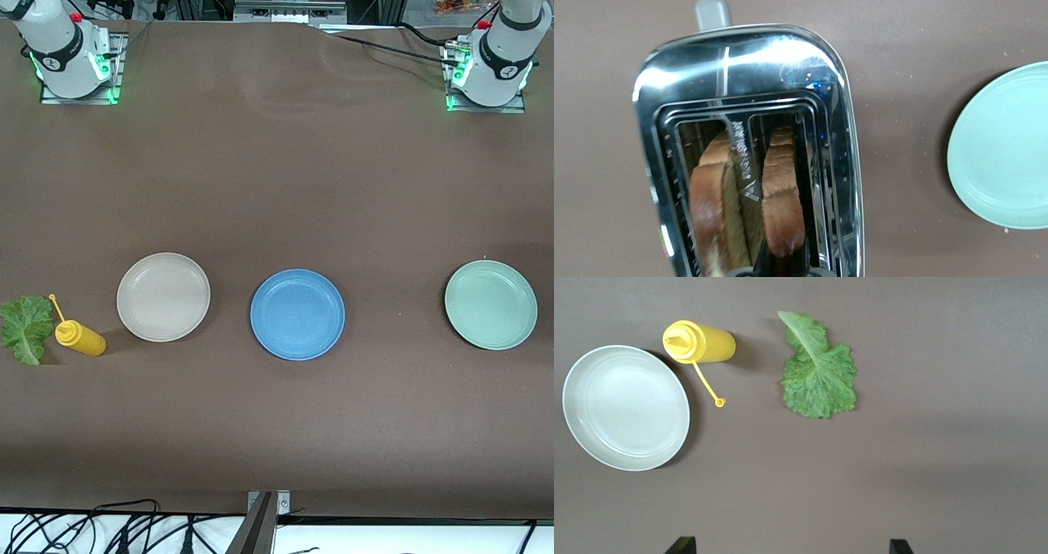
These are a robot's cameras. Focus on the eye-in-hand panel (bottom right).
1. teleop check: sideways distance from claw to the yellow squeeze bottle @ <701, 343>? (in millimeters)
118 to the left
2. Operator question: is the green lettuce leaf @ <818, 374> to the gripper's left in this view? Yes or no?
no
3. Determine the axial distance between the fingertips and the green lettuce leaf @ <818, 374>. (in millimeters) Number only.
336
4. What's the approach distance from the fingertips to the yellow squeeze bottle @ <701, 343>? (in millimeters) Number only.
222
5. My hand camera: how far up or down to the yellow squeeze bottle @ <701, 343> from my aim? (in millimeters)
129 up
6. How far vertically does the green lettuce leaf @ <818, 374> sit from the gripper's forward line, in the gripper's own frame? (in millimeters)
99 up
